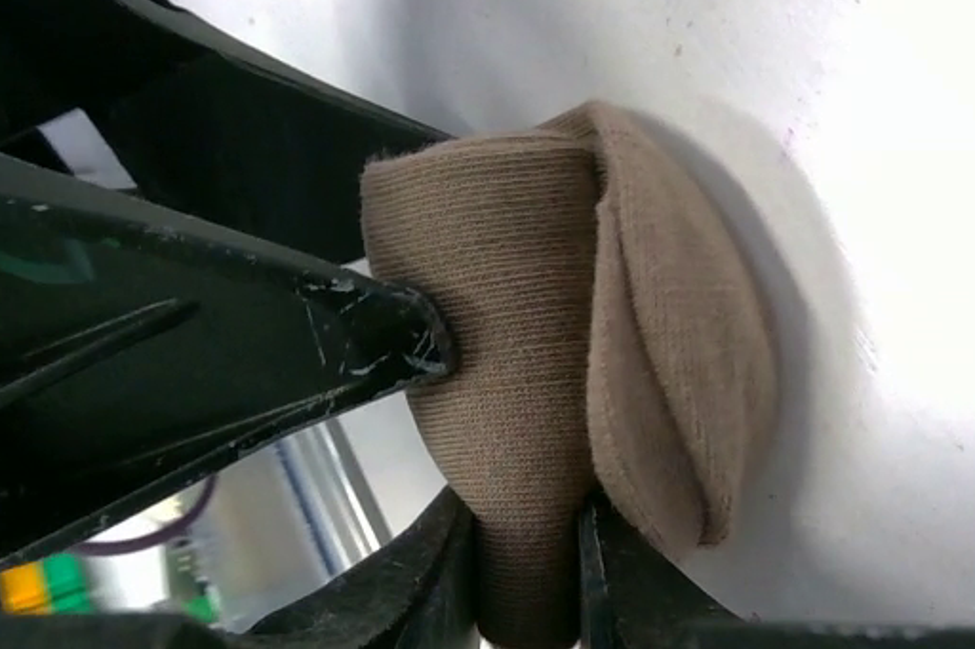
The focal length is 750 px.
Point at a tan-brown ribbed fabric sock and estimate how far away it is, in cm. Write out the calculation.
Location: (591, 284)
Opposite edges: (418, 421), (763, 321)
Apparent size = sqrt((763 - 418)^2 + (421 - 321)^2) = 359 px
True size ≈ 5.6 cm
Depth = focal length * true size / apparent size = 750 * 5.6 / 359 = 11.7 cm
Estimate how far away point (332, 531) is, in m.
0.338
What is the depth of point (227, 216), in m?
0.165
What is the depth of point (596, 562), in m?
0.094
